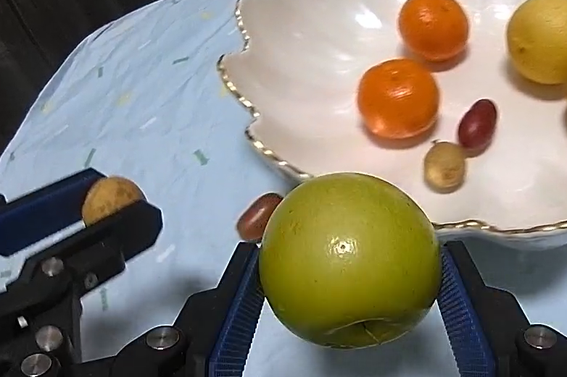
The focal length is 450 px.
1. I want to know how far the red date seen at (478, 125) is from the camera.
8.9 inches
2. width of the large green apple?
1.7 inches
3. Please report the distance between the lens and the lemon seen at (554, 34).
8.7 inches
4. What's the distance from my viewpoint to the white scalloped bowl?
8.3 inches
